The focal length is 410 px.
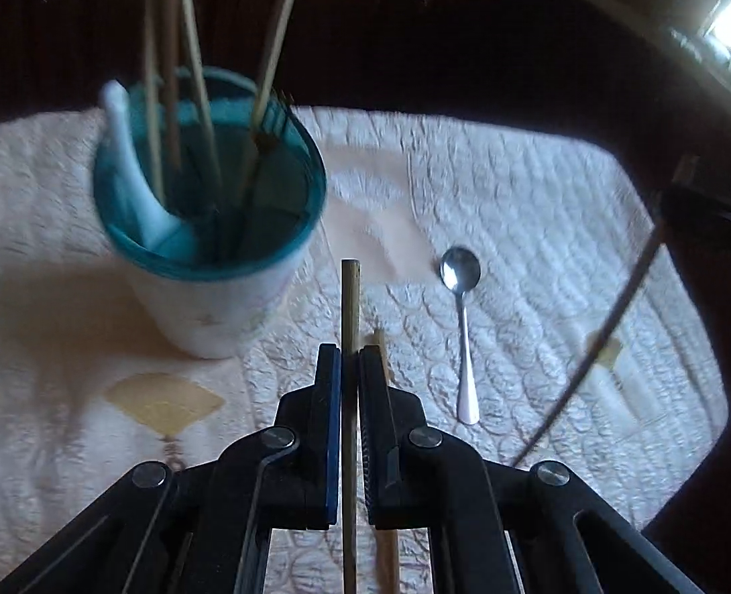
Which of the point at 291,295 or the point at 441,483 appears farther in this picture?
the point at 291,295

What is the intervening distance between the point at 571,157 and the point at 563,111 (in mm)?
577

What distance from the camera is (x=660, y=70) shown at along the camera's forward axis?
24.52 inches

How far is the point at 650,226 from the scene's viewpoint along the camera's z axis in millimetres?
471

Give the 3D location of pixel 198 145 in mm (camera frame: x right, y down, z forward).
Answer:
(-96, -87, 214)

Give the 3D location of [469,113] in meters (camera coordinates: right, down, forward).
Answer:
(0.320, -0.544, 1.129)

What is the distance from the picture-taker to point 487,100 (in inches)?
43.40

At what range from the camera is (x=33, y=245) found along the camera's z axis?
0.227 metres

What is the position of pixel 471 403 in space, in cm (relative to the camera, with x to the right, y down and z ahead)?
(7.9, 8.0, 29.5)

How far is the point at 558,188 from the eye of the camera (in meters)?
0.462

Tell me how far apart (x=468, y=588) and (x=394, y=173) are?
365mm

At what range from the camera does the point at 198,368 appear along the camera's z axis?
9.84 inches

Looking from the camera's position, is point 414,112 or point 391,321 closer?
point 391,321

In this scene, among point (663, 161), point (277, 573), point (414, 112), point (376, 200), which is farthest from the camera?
point (414, 112)

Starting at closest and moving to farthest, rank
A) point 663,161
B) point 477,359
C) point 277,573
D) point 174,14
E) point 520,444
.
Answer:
1. point 174,14
2. point 277,573
3. point 520,444
4. point 477,359
5. point 663,161

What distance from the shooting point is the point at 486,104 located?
3.662 ft

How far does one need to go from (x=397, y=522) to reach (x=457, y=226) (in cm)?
35.2

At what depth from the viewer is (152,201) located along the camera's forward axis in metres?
0.196

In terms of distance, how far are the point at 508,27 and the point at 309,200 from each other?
3.435 ft

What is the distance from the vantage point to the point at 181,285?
0.164m

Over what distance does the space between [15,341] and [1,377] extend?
27mm

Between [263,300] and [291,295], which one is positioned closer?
[263,300]

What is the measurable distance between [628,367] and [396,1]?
0.862 metres
